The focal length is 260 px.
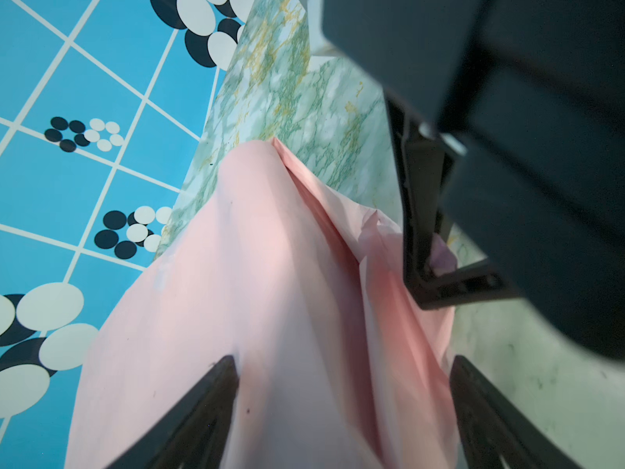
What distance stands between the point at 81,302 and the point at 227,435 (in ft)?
1.300

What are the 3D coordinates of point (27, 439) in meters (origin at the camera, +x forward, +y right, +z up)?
(0.367, -0.339, -0.229)

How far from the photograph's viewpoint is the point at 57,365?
37.4 centimetres

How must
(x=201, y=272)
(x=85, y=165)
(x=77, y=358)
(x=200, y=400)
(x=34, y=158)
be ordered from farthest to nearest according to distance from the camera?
1. (x=77, y=358)
2. (x=85, y=165)
3. (x=34, y=158)
4. (x=201, y=272)
5. (x=200, y=400)

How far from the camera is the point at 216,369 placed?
3.43 inches

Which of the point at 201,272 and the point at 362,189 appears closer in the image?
the point at 201,272

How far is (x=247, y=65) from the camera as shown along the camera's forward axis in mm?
364

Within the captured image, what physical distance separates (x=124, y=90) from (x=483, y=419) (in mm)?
477

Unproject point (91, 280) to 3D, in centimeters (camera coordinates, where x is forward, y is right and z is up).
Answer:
(38.2, -28.9, -5.5)

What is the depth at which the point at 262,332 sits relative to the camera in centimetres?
10.1

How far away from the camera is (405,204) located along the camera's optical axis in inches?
3.32

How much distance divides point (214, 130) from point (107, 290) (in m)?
0.253

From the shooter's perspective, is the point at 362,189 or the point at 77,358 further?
the point at 77,358

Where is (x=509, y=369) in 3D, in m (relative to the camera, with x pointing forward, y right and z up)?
(0.107, 0.084, -0.054)

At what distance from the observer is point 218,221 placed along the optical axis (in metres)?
0.138

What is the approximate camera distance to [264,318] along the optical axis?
4.01 inches

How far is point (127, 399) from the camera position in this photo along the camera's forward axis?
0.503 ft

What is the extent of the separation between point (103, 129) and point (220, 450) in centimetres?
40.9

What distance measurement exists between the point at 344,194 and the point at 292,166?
0.078m

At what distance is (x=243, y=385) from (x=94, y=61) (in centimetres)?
42.6

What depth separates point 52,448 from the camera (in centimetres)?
38.4

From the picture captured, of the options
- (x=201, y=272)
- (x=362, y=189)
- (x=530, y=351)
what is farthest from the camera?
(x=362, y=189)

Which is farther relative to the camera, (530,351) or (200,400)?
(530,351)
